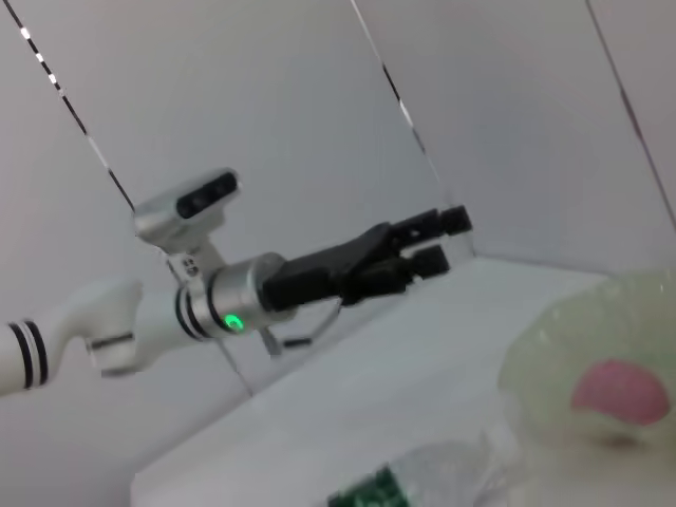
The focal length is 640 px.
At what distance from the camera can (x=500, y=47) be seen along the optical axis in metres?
0.676

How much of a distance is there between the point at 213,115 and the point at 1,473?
0.542m

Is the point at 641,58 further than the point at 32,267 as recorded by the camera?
No

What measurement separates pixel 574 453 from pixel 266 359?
1.712 feet

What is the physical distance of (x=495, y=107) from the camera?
2.426ft

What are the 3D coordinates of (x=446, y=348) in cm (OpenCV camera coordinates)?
(12.1, 11.1, 76.5)

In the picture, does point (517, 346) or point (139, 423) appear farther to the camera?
point (139, 423)

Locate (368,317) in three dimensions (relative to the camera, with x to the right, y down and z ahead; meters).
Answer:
(0.035, 0.095, 0.971)

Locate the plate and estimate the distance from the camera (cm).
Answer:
(549, 350), 56.4 cm

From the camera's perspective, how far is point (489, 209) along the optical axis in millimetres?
880

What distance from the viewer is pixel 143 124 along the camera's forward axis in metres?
0.822

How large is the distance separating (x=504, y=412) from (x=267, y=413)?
0.360 meters

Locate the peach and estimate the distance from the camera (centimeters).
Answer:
(622, 390), 46.6 centimeters

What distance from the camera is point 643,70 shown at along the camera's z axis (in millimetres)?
537

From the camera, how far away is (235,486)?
705 mm

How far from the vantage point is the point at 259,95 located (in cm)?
86.2

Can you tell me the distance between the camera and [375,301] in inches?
38.28

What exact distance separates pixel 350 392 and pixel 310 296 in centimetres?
32.7

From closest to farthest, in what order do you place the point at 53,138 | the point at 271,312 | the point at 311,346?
1. the point at 271,312
2. the point at 53,138
3. the point at 311,346
